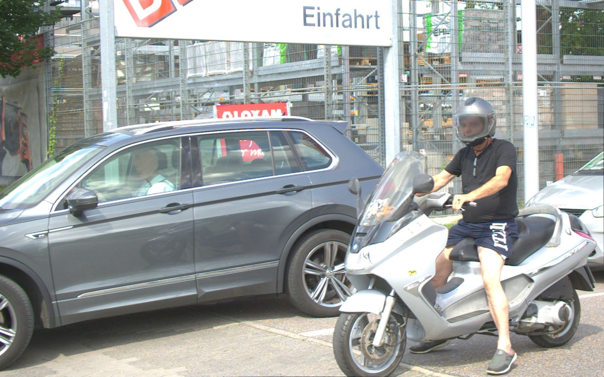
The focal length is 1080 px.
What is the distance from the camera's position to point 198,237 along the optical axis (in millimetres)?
8034

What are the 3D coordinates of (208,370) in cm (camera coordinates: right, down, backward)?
(-60, 121, -706)

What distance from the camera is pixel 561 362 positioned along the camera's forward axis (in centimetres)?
675

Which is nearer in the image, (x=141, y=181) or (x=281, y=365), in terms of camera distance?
(x=281, y=365)

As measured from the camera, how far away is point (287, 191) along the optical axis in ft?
27.4

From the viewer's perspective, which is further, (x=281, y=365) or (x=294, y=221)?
(x=294, y=221)

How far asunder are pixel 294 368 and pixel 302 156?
2.38 meters

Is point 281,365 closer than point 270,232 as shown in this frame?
Yes

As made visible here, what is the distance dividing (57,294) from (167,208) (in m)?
1.00

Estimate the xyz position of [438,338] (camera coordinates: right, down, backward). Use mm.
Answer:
(830, 918, -6464)

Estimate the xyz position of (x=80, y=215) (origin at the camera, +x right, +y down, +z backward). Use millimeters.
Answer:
(-1575, 222, -7736)

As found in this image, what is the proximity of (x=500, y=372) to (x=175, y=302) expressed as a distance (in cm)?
268

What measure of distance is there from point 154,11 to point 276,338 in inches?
233

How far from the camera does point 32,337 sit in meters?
7.53

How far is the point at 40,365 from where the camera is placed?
771 centimetres

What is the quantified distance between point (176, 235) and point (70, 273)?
2.70 feet

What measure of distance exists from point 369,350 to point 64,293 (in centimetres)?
242

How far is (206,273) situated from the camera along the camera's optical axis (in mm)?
8099

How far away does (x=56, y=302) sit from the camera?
309 inches

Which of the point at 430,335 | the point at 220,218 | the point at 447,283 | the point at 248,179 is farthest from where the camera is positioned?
the point at 248,179

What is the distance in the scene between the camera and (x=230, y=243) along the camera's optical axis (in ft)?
26.8

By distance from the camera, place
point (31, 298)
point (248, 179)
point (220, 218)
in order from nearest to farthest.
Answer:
point (31, 298), point (220, 218), point (248, 179)

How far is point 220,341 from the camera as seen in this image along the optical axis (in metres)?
7.84
